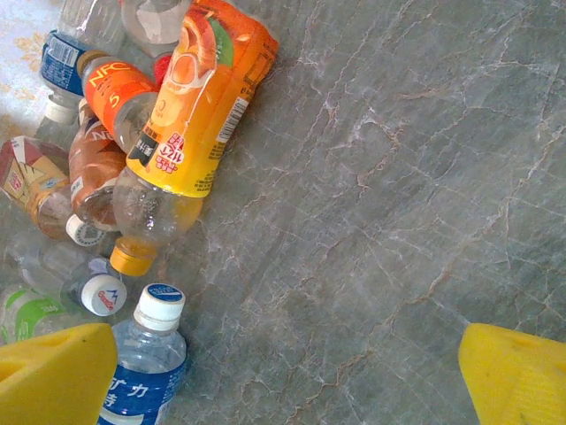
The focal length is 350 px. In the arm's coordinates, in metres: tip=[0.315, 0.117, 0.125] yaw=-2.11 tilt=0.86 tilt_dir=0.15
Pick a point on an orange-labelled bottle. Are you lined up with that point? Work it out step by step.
Orange-labelled bottle: at (202, 101)
Where the gripper would land if lowered vertically: (412, 305)
Error right in the picture: about -0.109 m
Error up in the picture: about 0.124 m
Picture right, in the arm's axes = (cos(yaw), sin(yaw)) = (cos(-2.11), sin(-2.11)) = (-0.513, -0.858)
Picture up, in the arm's axes = (-sin(yaw), cos(yaw)) = (0.858, -0.513)
Move = error right * picture right + error up * picture up = -0.109 * (-0.513, -0.858) + 0.124 * (0.858, -0.513) = (0.162, 0.030) m
New position = tip + move = (0.315, 0.117) + (0.162, 0.030) = (0.477, 0.147) m
Length of the move = sqrt(0.162^2 + 0.030^2) = 0.165 m
Lined up (within 0.02 m)? 0.165 >= 0.02, so no
